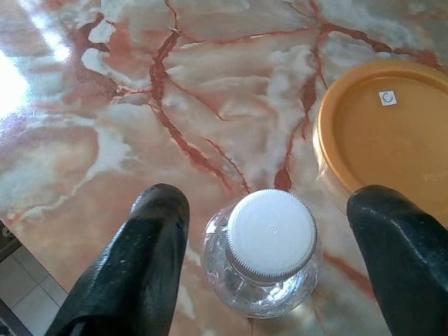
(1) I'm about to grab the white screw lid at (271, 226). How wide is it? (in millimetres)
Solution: ~28 mm.
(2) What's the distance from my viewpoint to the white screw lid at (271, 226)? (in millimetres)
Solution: ~102 mm.
